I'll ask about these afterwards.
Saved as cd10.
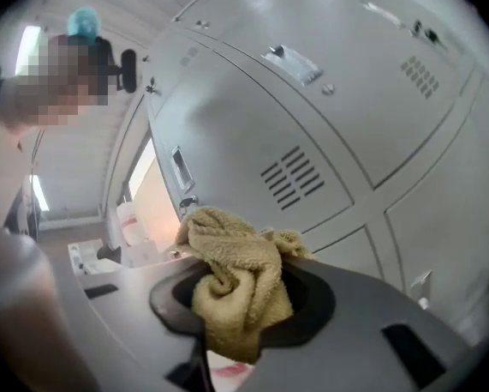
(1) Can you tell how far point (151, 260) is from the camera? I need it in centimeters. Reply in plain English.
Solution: Point (151, 260) sits about 105.3 cm away.
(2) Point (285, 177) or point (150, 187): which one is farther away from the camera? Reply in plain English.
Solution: Point (150, 187) is farther.
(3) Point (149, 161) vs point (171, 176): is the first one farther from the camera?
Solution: Yes.
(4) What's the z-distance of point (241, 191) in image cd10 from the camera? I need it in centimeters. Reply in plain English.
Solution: Depth: 19.9 cm.
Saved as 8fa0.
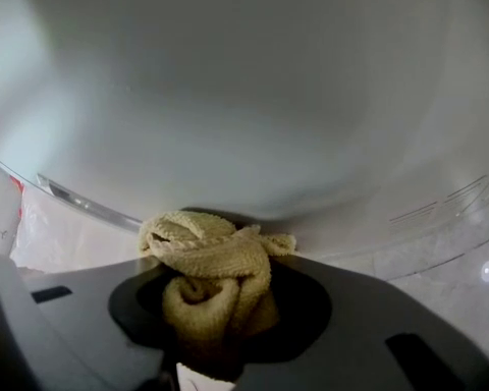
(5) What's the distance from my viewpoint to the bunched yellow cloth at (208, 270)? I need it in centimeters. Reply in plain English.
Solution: 7.7 cm or so.
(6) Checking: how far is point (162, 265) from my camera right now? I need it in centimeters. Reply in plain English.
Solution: 7.5 cm from the camera.
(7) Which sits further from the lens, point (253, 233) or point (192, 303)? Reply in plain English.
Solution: That would be point (253, 233).
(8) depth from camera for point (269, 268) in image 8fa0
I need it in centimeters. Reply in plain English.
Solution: Close to 8.8 cm.
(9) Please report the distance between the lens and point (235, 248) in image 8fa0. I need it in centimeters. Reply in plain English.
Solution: 8.1 cm.
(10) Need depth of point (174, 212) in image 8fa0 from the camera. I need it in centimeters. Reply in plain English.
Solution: About 8.6 cm.
